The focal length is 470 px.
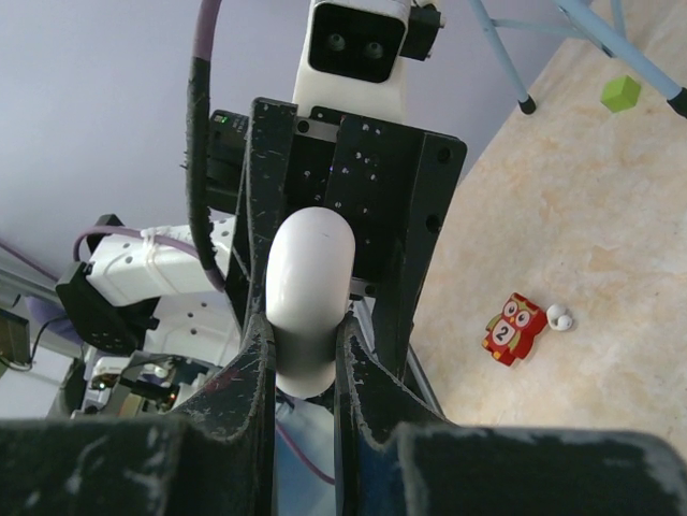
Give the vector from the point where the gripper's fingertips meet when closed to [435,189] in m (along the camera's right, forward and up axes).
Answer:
(0.052, 0.068, 0.053)

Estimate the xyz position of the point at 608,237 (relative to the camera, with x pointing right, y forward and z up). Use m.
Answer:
(0.261, 0.467, 0.021)

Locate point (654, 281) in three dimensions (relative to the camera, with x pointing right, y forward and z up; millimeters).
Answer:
(267, 406, -20)

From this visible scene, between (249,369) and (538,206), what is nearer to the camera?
(249,369)

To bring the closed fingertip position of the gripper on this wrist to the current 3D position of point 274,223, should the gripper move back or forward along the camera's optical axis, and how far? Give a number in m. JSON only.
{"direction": "forward", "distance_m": 0.053}

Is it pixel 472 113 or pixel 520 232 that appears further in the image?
pixel 472 113

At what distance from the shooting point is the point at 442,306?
0.649 m

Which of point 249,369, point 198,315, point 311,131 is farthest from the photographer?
point 198,315

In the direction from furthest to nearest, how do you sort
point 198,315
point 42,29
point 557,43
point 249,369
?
point 557,43, point 42,29, point 198,315, point 249,369

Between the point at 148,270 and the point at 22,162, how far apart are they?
1.513 feet

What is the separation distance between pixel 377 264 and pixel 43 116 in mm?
668

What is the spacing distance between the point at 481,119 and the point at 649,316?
46.3 cm

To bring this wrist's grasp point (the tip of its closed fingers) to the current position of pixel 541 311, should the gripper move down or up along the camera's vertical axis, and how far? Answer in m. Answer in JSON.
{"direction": "down", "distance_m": 0.033}

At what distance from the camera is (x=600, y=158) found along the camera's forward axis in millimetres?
522

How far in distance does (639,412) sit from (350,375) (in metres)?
0.371

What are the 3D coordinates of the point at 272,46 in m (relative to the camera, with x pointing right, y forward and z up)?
(-0.104, 0.666, 0.305)

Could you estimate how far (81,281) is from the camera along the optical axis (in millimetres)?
407

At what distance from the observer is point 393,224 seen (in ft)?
0.748

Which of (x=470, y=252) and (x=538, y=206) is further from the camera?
(x=470, y=252)

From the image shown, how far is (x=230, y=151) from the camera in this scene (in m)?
0.304

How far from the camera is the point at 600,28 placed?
1.423ft

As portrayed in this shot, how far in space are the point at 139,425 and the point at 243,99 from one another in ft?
2.354

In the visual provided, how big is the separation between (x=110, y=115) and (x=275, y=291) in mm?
681

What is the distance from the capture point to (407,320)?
194mm

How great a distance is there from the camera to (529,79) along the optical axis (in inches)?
28.84

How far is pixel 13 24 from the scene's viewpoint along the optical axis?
2.003 feet

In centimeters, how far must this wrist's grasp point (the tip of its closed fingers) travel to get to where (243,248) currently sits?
9.5
